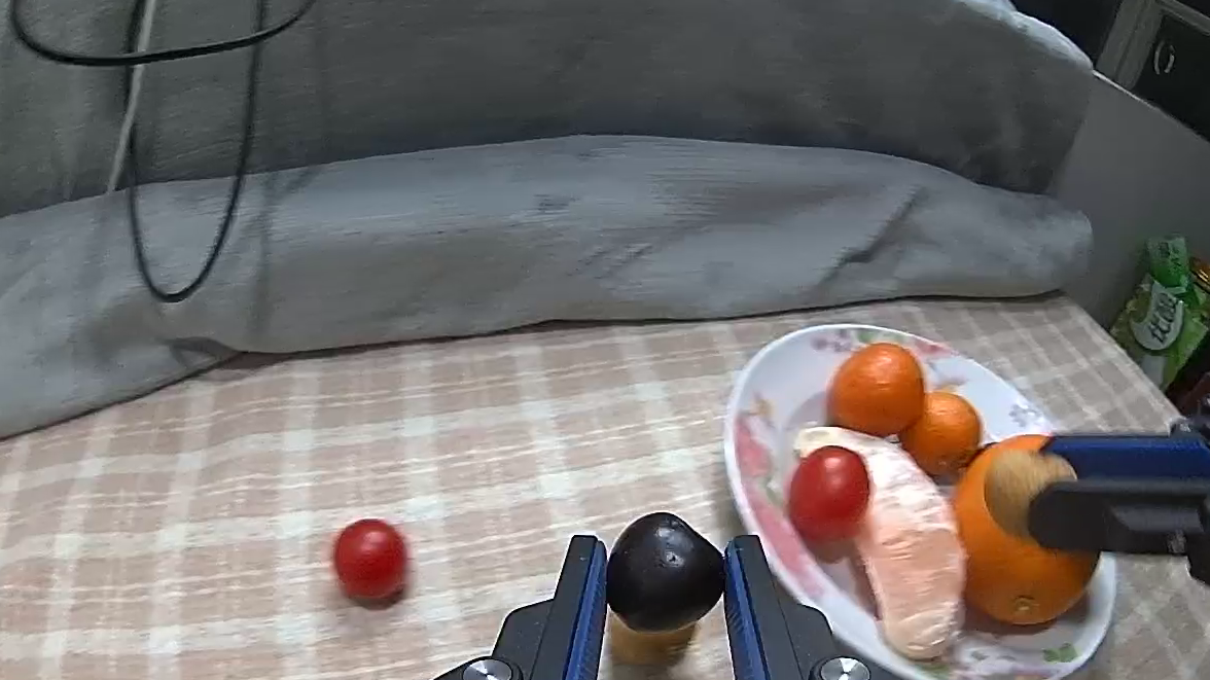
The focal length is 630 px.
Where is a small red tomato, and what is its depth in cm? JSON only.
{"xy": [829, 490], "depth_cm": 20.6}
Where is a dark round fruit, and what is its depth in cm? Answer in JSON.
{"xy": [664, 578], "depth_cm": 11.7}
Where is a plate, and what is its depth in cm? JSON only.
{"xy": [778, 397], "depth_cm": 25.3}
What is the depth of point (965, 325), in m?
0.387
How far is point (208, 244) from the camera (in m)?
0.201
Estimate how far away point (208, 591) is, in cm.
16.2
